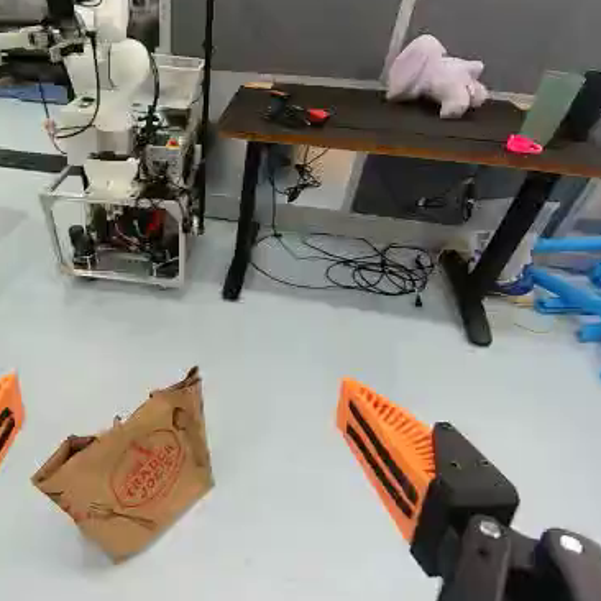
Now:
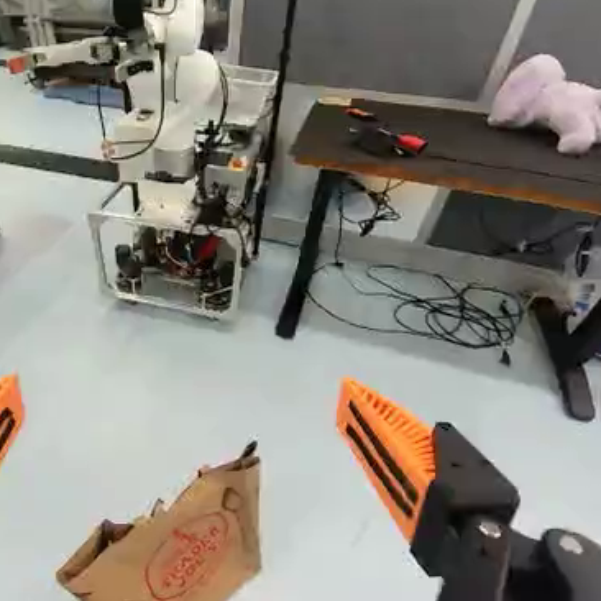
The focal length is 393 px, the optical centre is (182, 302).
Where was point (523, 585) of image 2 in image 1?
on the gripper
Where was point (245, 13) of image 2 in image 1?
[172, 9]
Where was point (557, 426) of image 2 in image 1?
[463, 354]
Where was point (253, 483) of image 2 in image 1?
[197, 400]
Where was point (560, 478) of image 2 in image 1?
[464, 392]
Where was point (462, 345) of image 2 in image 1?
[382, 294]
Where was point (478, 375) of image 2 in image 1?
[398, 318]
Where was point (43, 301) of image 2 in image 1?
[3, 284]
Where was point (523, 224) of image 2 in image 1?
[426, 186]
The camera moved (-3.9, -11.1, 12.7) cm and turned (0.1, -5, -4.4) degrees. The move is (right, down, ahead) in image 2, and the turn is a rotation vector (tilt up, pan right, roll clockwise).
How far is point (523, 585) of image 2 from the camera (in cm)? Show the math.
Same point in image 1: it moves with the camera, so can't triangulate
Estimated depth: about 10.2 cm
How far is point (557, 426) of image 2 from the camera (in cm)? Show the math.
Same point in image 1: (463, 354)
Lens distortion: too large to triangulate
Estimated depth: about 112.4 cm
